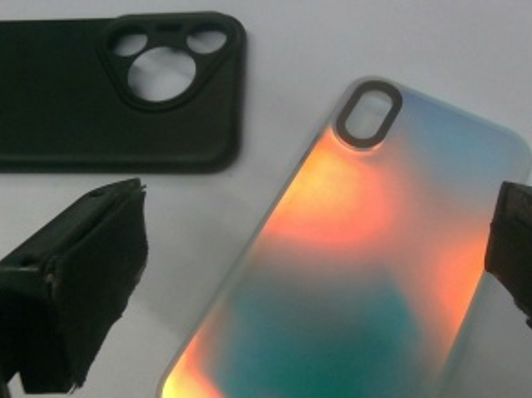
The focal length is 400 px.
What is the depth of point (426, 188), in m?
0.149
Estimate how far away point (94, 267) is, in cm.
7.0
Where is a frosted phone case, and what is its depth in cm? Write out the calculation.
Location: (331, 322)
Endpoints: (265, 220), (454, 338)
Size in the image = sqrt((454 - 265)**2 + (338 - 220)**2) = 223 px
Actual size ~ 7.4 cm
Distance from the camera = focal length * actual size / size in the image = 400 * 7.4 / 223 = 13.3 cm
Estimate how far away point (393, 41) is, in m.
0.178
